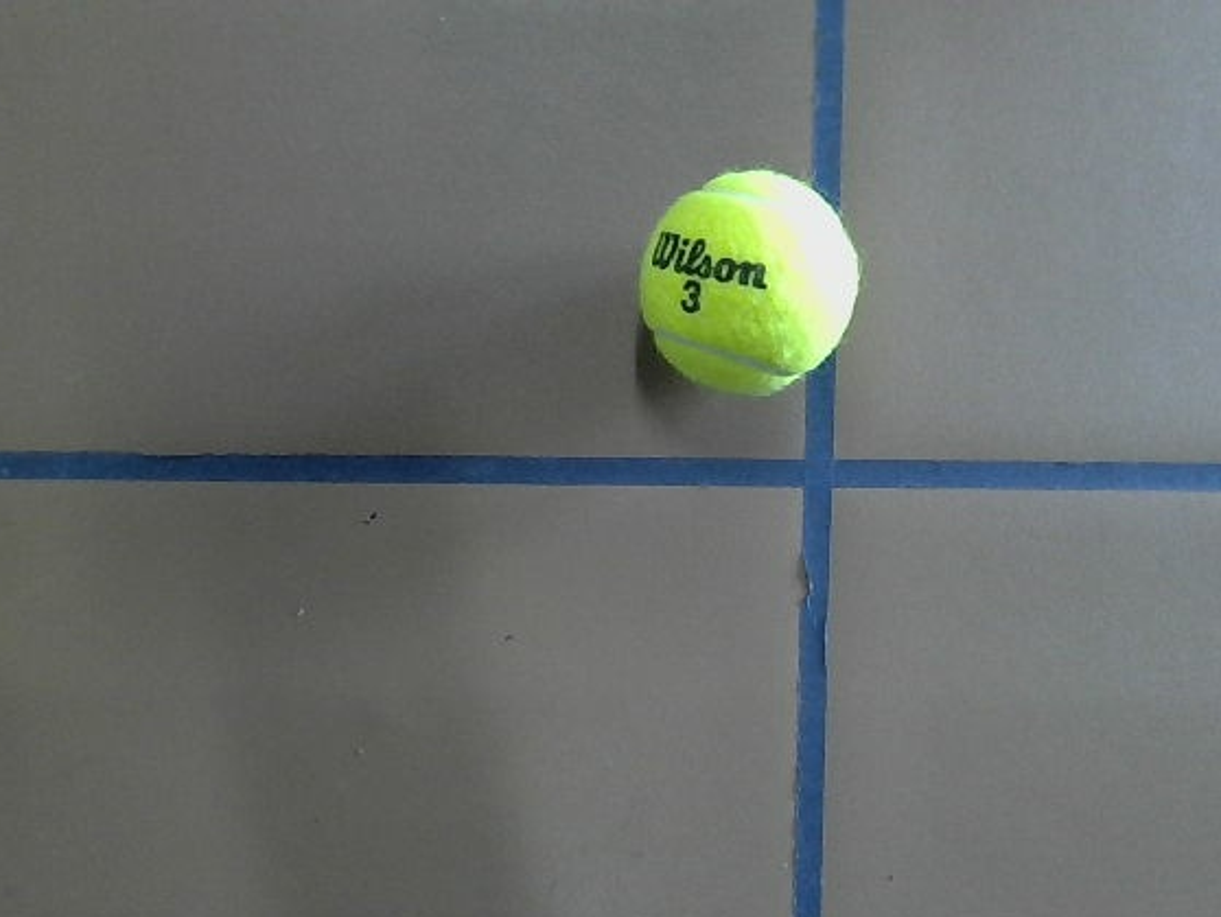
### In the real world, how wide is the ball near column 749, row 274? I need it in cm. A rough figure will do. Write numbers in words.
Seven centimetres.

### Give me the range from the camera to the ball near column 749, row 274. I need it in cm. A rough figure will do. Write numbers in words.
Twenty-nine centimetres.

